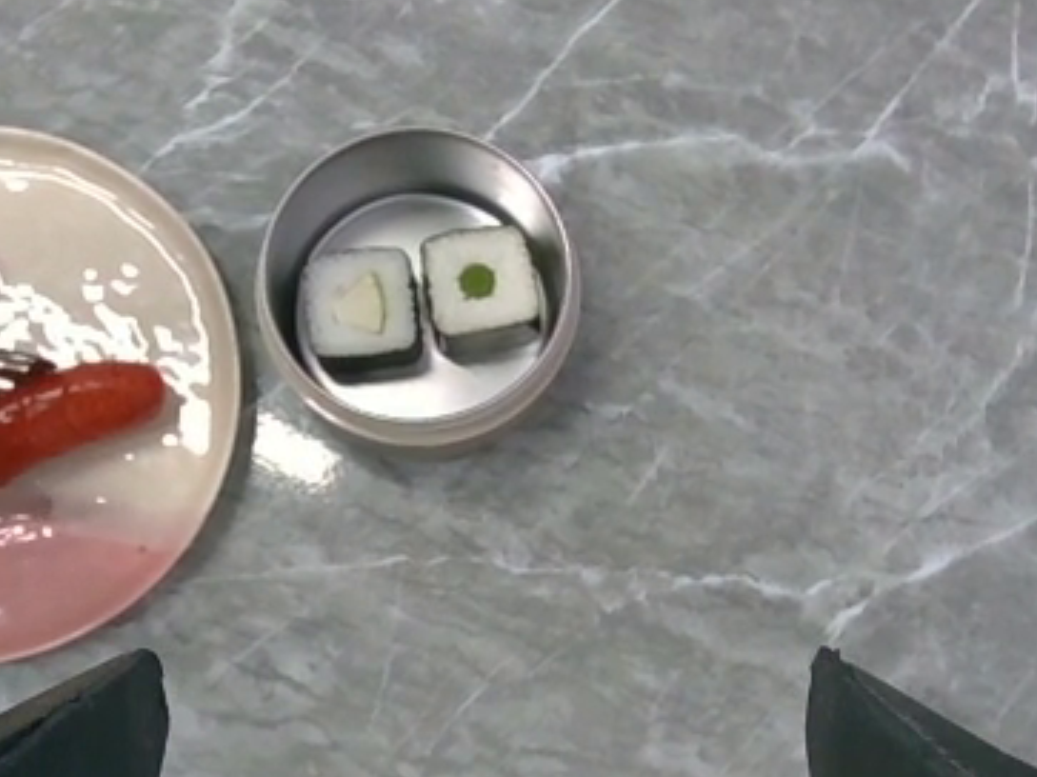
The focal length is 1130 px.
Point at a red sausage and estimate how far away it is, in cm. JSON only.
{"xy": [75, 407], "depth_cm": 40.5}
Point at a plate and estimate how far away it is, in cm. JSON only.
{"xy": [92, 269], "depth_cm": 43.6}
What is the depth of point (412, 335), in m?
0.417
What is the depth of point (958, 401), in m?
0.454
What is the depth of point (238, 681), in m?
0.427
